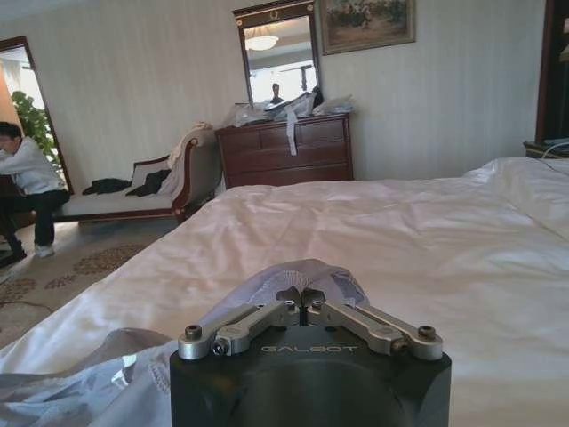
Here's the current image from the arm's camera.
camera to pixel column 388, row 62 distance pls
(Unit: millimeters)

I'd estimate 3114 mm.

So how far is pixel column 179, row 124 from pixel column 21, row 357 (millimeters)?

Roughly 3390 mm in a straight line.

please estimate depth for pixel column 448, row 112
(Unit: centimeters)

Close to 313.9 cm.

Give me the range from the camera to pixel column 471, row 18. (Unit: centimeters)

Looks like 288.7 cm.

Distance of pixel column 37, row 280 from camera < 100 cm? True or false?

False

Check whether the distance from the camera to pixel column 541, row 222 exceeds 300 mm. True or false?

True

